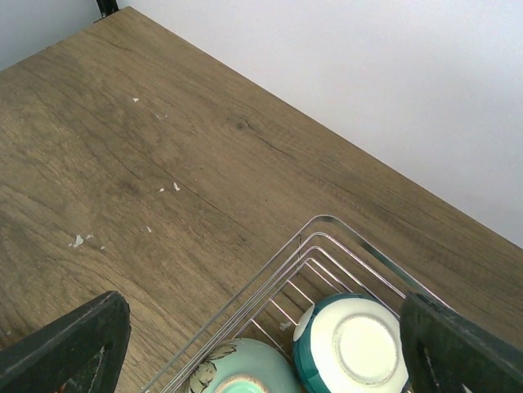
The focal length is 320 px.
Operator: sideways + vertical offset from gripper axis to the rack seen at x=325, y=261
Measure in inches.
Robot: right 3.1 in, down 7.0 in
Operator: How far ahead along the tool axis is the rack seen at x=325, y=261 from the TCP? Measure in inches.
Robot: about 10.4 in
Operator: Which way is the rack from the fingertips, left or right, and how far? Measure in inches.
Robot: right 3.1 in
